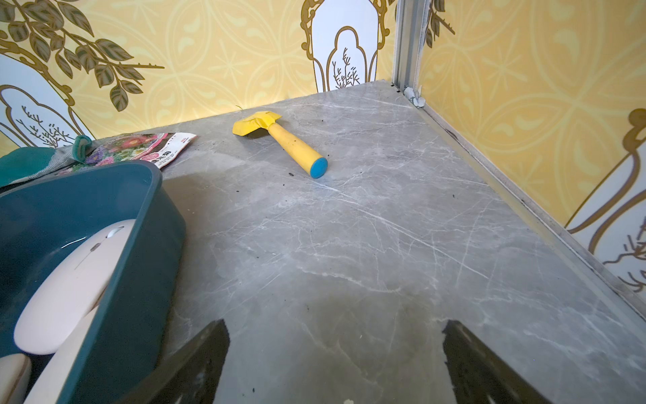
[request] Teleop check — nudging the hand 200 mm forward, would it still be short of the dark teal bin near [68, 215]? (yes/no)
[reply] no
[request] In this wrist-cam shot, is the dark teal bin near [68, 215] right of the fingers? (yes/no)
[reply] no
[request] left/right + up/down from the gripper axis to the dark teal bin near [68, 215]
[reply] left: 253 mm, then down: 21 mm
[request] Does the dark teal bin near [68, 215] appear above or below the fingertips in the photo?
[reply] above
